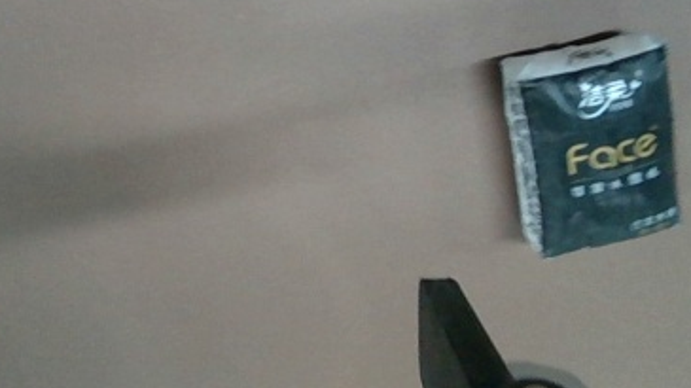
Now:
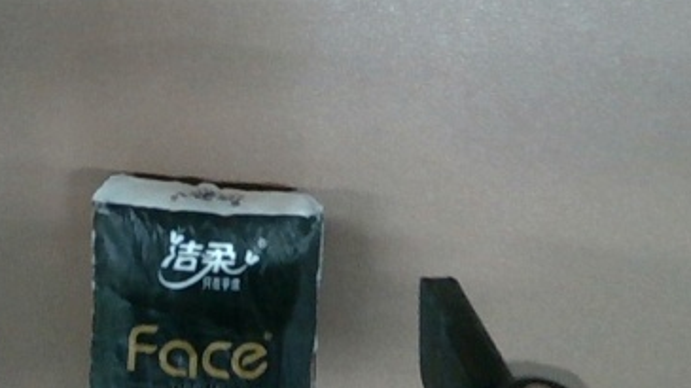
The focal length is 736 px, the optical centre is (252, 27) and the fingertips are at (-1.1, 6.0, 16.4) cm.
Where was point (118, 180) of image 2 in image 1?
[520, 62]
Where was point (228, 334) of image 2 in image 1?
[630, 134]
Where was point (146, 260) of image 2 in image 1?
[567, 106]
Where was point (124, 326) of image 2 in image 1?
[560, 150]
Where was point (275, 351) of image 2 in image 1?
[660, 134]
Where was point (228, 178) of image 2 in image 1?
[573, 38]
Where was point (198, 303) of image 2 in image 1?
[608, 121]
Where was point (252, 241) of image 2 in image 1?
[633, 73]
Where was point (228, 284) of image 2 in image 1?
[625, 104]
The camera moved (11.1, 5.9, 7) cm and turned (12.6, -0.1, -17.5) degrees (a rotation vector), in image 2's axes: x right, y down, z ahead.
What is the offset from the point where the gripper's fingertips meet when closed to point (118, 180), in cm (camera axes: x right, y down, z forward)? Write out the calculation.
Match in image 1: (520, 62)
Lens distortion: small
Corrected for the turn = (520, 62) rotated by (-12.6, 0.1, 17.5) degrees = (485, 311)
Disparity in x = 485 − 118 = 367 px
Pixels from centre = 485 − 252 = 233 px
Depth = (focal length × move right − pixels from centre × move ahead) ÷ disparity = (736 × 11.1 − 233 × 7) ÷ 367 = (8169.6 − 1631) ÷ 367 = 6538.6 ÷ 367 = 17.8 cm
Right of the camera = (x − centre x) × depth ÷ focal length = (118 − 252) × 17.8 ÷ 736 = -3.2 cm
Down from the camera = (y − centre y) × depth ÷ focal length = (180 − 27) × 17.8 ÷ 736 = 3.7 cm
Offset = (right, down, depth) − fingertips = (-3.2, 3.7, 17.8) − (-1.1, 6.0, 16.4) = (-2.1, -2.3, 1.4) cm
Between the fingers? no
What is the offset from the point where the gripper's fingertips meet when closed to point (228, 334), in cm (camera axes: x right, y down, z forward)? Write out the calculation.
Match in image 1: (630, 134)
Lens distortion: small
Corrected for the turn = (630, 134) rotated by (-12.6, 0.1, 17.5) degrees = (582, 427)
Disparity in x = 582 − 228 = 354 px
Pixels from centre = 582 − 252 = 330 px
Depth = (focal length × move right − pixels from centre × move ahead) ÷ disparity = (736 × 11.1 − 330 × 7) ÷ 354 = (8169.6 − 2310) ÷ 354 = 5859.6 ÷ 354 = 16.6 cm
Right of the camera = (x − centre x) × depth ÷ focal length = (228 − 252) × 16.6 ÷ 736 = -0.5 cm
Down from the camera = (y − centre y) × depth ÷ focal length = (334 − 27) × 16.6 ÷ 736 = 6.9 cm
Offset = (right, down, depth) − fingertips = (-0.5, 6.9, 16.6) − (-1.1, 6.0, 16.4) = (0.6, 0.9, 0.2) cm
Between the fingers? maybe
